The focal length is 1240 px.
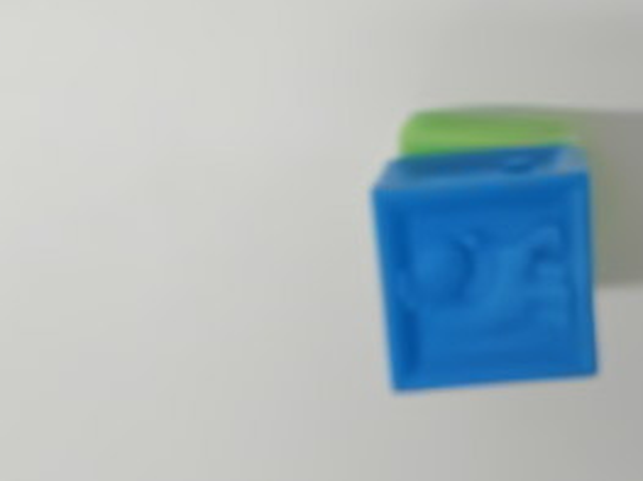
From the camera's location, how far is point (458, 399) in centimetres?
41.6

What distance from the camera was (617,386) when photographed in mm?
407

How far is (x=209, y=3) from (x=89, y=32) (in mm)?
39

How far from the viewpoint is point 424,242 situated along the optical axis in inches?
12.14

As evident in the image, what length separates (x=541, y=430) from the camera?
41.4 cm

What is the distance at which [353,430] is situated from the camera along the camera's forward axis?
0.423 metres

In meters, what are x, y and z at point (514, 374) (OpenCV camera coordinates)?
(0.049, 0.034, 0.309)

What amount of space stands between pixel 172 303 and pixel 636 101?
0.546 ft

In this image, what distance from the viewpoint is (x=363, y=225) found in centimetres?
41.0

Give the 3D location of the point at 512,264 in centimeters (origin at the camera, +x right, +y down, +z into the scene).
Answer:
(4.7, 0.6, 30.6)

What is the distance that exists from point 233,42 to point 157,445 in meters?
0.139

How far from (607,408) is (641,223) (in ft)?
0.212

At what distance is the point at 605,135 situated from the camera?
39.3cm

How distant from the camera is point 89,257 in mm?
425

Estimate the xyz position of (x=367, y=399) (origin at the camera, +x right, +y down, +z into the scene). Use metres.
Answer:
(0.015, 0.054, 0.421)

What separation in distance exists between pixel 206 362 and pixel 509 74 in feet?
0.459

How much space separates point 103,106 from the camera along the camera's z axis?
0.415m

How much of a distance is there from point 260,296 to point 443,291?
121 millimetres
